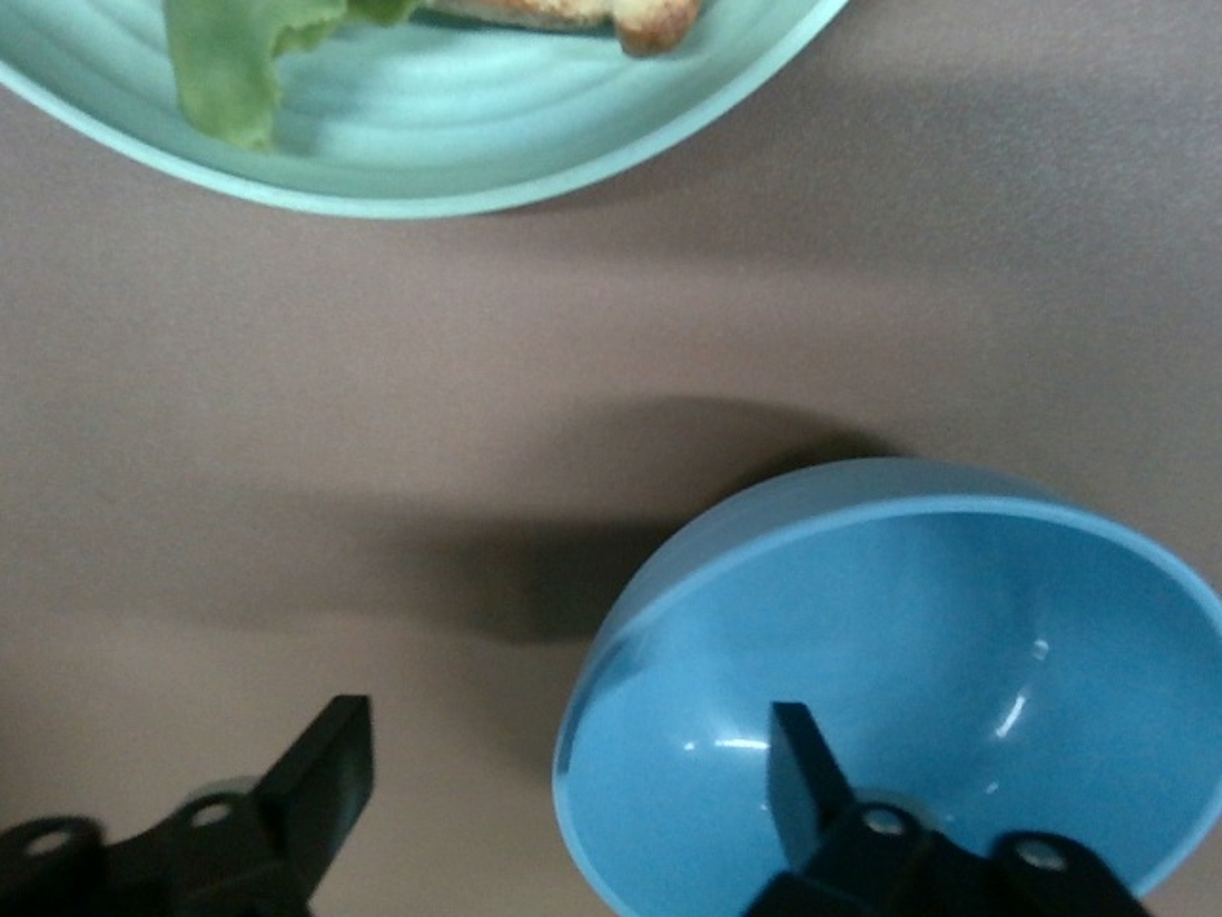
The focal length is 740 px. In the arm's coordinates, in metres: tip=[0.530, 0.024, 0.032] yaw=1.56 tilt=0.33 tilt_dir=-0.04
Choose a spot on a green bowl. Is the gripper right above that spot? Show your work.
Green bowl: pixel (430, 115)
Where the gripper would land: (570, 746)
Gap right in the picture ≈ -0.022 m
Gap up in the picture ≈ 0.128 m
Picture right, in the arm's axes = (cos(yaw), sin(yaw)) = (cos(1.56), sin(1.56)) = (0.011, 1.000)
Picture up, in the arm's axes = (-sin(yaw), cos(yaw)) = (-1.000, 0.011)
Move = gap right × picture right + gap up × picture up = -0.022 × (0.011, 1.000) + 0.128 × (-1.000, 0.011) = (-0.128, -0.021) m
Target = tip + move = (0.530, 0.024) + (-0.128, -0.021) = (0.402, 0.003) m
Distance to move = √((-0.128)² + (-0.021)²) = 0.130 m
Lined up (within 0.02 m)? 0.130 ≥ 0.02, so no
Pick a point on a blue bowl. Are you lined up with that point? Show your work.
Blue bowl: pixel (1003, 660)
Where the gripper would land: (570, 746)
Gap right in the picture ≈ 0.110 m
Gap up in the picture ≈ -0.001 m
Picture right, in the arm's axes = (cos(yaw), sin(yaw)) = (cos(1.56), sin(1.56)) = (0.011, 1.000)
Picture up, in the arm's axes = (-sin(yaw), cos(yaw)) = (-1.000, 0.011)
Move = gap right × picture right + gap up × picture up = 0.110 × (0.011, 1.000) + (-0.001) × (-1.000, 0.011) = (0.002, 0.110) m
Target = tip + move = (0.530, 0.024) + (0.002, 0.110) = (0.532, 0.134) m
Distance to move = √(0.002² + 0.110²) = 0.110 m
Lined up (within 0.02 m)? 0.110 ≥ 0.02, so no
